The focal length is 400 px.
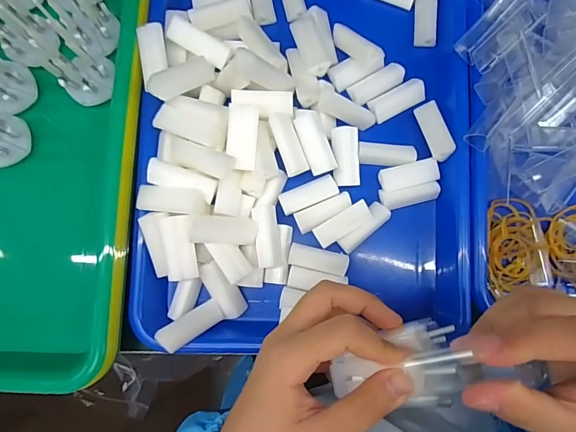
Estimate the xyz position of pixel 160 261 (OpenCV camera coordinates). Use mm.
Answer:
(-89, 33, 291)

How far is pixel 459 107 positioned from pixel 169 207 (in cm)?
23.1

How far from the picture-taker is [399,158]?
31.1 cm

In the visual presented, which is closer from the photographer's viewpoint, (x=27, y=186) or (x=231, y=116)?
(x=231, y=116)

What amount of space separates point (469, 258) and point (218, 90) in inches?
9.01

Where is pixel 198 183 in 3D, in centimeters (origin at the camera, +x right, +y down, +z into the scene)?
(-6.2, -2.3, 28.9)

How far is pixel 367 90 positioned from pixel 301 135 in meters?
0.073

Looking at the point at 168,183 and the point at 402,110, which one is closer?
the point at 168,183

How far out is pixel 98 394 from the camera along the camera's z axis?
63.3 cm

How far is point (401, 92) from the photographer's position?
32.2 cm

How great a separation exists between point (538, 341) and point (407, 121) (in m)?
0.211

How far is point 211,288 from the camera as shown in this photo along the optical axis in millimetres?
301

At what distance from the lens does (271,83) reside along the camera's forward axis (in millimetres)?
299

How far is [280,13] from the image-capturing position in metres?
0.342

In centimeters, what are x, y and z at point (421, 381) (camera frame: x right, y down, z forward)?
(7.1, 8.8, 20.0)

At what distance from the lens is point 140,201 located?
0.950 ft

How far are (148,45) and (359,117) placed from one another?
0.165 meters

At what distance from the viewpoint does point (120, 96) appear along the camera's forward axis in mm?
299

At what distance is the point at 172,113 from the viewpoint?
0.293m

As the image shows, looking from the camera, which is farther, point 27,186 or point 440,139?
point 27,186

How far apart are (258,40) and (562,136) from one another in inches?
9.93
